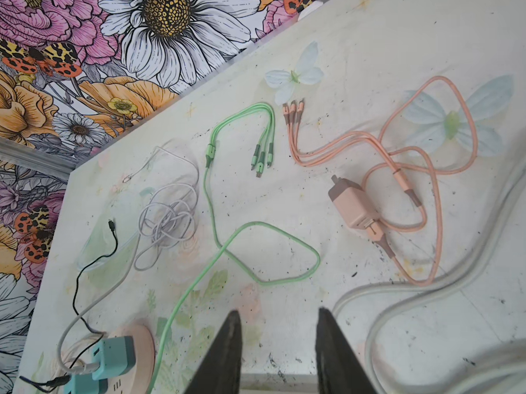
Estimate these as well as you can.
Question: How far left/right must the TCP travel to sit in line with the pink-brown plug at pixel x=354, y=209?
(A) 7.6cm to the left
(B) 7.6cm to the right
Answer: (B) 7.6cm to the right

Question: How far must I push the gripper forward so the fingertips line up with the pink-brown plug at pixel x=354, y=209?
(A) 16.3cm
(B) 9.0cm
Answer: (A) 16.3cm

